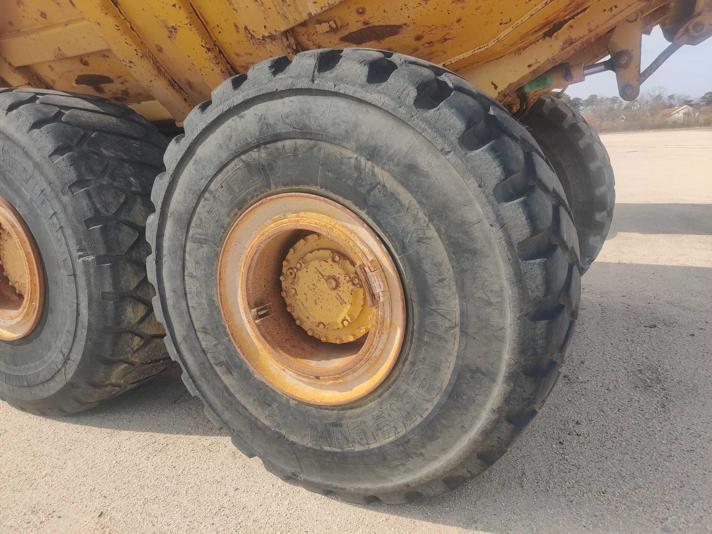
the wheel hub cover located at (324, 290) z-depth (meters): 2.19
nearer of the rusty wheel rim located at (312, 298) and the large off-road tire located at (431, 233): large off-road tire
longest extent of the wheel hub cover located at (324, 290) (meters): 0.41
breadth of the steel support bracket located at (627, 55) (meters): 0.13
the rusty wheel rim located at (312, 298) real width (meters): 0.80
